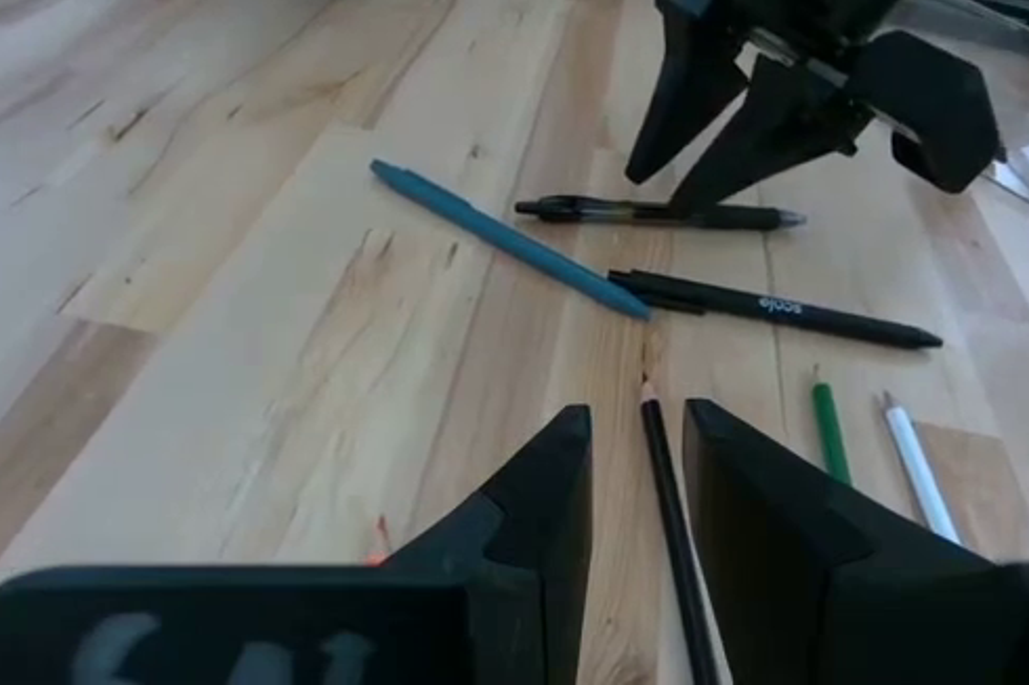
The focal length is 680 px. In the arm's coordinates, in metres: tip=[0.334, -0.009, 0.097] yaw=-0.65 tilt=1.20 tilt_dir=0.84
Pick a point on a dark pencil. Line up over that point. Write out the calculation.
Dark pencil: pixel (652, 412)
Going straight down, the gripper lands at: (540, 675)
Error right in the picture ~ 0.035 m
Error up in the picture ~ 0.086 m
Picture right, in the arm's axes = (cos(yaw), sin(yaw)) = (cos(-0.65), sin(-0.65)) = (0.796, -0.605)
Picture up, in the arm's axes = (-sin(yaw), cos(yaw)) = (0.605, 0.796)
Move = error right * picture right + error up * picture up = 0.035 * (0.796, -0.605) + 0.086 * (0.605, 0.796) = (0.080, 0.047) m
Goal = tip + move = (0.334, -0.009) + (0.080, 0.047) = (0.414, 0.038) m
Length of the move = sqrt(0.080**2 + 0.047**2) = 0.093 m
Lined up to begin with (within 0.02 m)? 0.093 >= 0.02, so no
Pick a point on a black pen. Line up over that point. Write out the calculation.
Black pen: pixel (664, 293)
Going straight down, the gripper lands at: (540, 675)
Error right in the picture ~ 0.044 m
Error up in the picture ~ 0.148 m
Picture right, in the arm's axes = (cos(yaw), sin(yaw)) = (cos(-0.65), sin(-0.65)) = (0.796, -0.605)
Picture up, in the arm's axes = (-sin(yaw), cos(yaw)) = (0.605, 0.796)
Move = error right * picture right + error up * picture up = 0.044 * (0.796, -0.605) + 0.148 * (0.605, 0.796) = (0.125, 0.091) m
Goal = tip + move = (0.334, -0.009) + (0.125, 0.091) = (0.459, 0.082) m
Length of the move = sqrt(0.125**2 + 0.091**2) = 0.155 m
Lined up to begin with (within 0.02 m)? 0.155 >= 0.02, so no
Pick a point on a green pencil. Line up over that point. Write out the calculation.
Green pencil: pixel (824, 402)
Going straight down, the gripper lands at: (540, 675)
Error right in the picture ~ 0.103 m
Error up in the picture ~ 0.099 m
Picture right, in the arm's axes = (cos(yaw), sin(yaw)) = (cos(-0.65), sin(-0.65)) = (0.796, -0.605)
Picture up, in the arm's axes = (-sin(yaw), cos(yaw)) = (0.605, 0.796)
Move = error right * picture right + error up * picture up = 0.103 * (0.796, -0.605) + 0.099 * (0.605, 0.796) = (0.142, 0.016) m
Goal = tip + move = (0.334, -0.009) + (0.142, 0.016) = (0.476, 0.007) m
Length of the move = sqrt(0.142**2 + 0.016**2) = 0.143 m
Lined up to begin with (within 0.02 m)? 0.143 >= 0.02, so no
